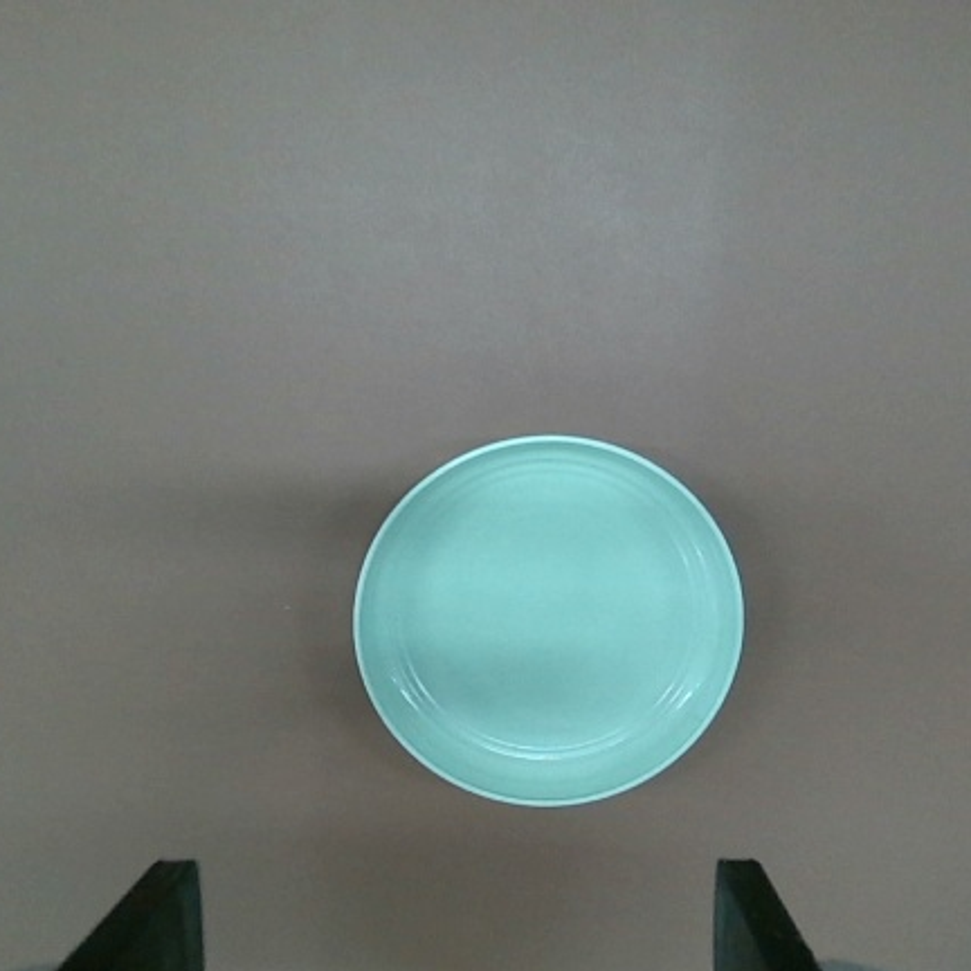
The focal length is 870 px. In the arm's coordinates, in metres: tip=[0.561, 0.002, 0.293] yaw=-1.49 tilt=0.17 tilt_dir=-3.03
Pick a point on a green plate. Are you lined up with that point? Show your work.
Green plate: pixel (549, 605)
Where the gripper would land: (490, 521)
Gap right in the image ≈ 0.030 m
Gap up in the image ≈ -0.046 m
Image right, in the arm's axes = (cos(yaw), sin(yaw)) = (cos(-1.49), sin(-1.49)) = (0.081, -0.997)
Image up, in the arm's axes = (-sin(yaw), cos(yaw)) = (0.997, 0.081)
Move = gap right × image right + gap up × image up = 0.030 × (0.081, -0.997) + (-0.046) × (0.997, 0.081) = (-0.043, -0.034) m
Goal = tip + move = (0.561, 0.002) + (-0.043, -0.034) = (0.518, -0.032) m
Length of the move = √((-0.043)² + (-0.034)²) = 0.055 m
Lined up (within 0.02 m)? 0.055 ≥ 0.02, so no
